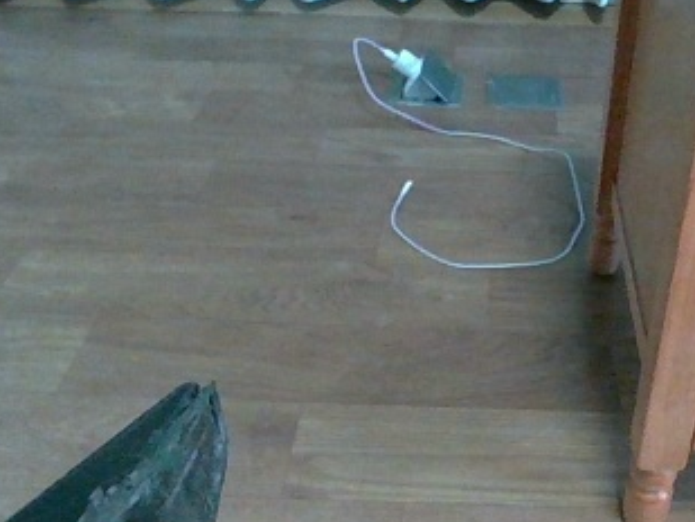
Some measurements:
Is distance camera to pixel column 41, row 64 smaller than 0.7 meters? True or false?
false
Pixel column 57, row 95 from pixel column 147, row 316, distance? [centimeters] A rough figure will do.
I'd say 60 centimeters.
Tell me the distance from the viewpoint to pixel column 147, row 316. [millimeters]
Estimated at 992 millimeters.
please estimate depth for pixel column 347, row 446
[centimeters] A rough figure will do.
It's about 82 centimeters away.
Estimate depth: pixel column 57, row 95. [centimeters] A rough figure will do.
Pixel column 57, row 95 sits about 145 centimeters away.
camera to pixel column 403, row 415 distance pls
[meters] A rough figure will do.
The depth is 0.84 meters.
